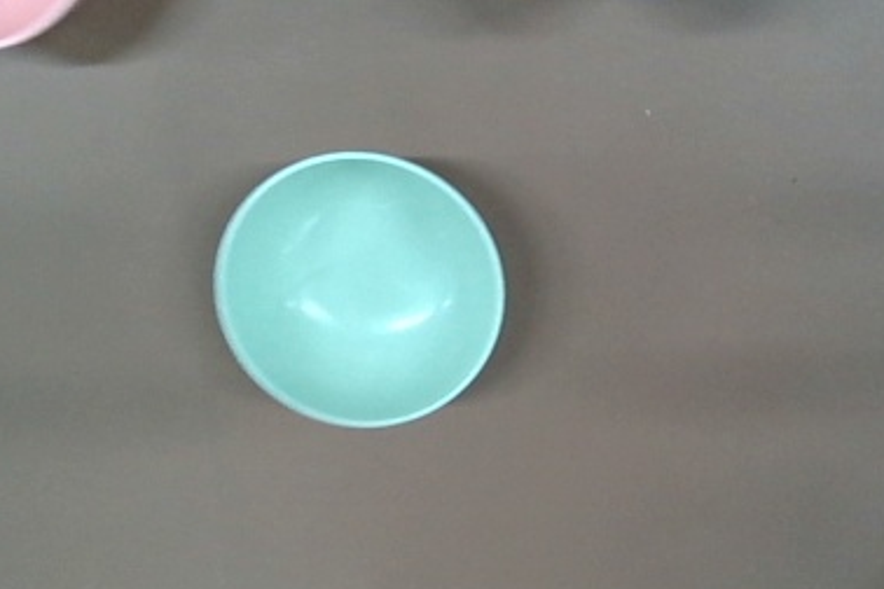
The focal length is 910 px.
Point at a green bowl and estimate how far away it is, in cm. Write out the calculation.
Location: (361, 288)
Opposite edges: (213, 289), (506, 289)
Apparent size = 506 - 213 = 293 px
Physical size: about 13.8 cm
Distance from the camera = focal length * physical size / apparent size = 910 * 13.8 / 293 = 42.9 cm
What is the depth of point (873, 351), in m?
0.498
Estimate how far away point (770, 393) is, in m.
0.506
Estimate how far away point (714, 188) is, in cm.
46.8
